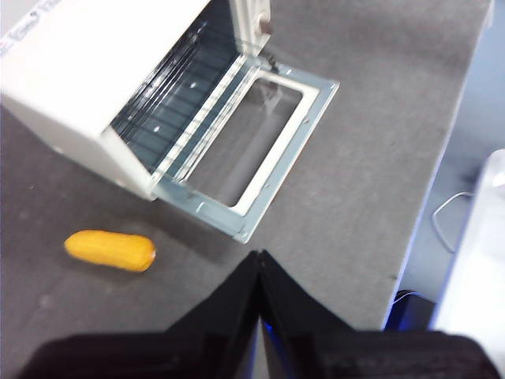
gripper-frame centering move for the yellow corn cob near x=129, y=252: 6.9 inches left; 6.9 inches down.
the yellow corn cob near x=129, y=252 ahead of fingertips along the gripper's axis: 12.5 inches.
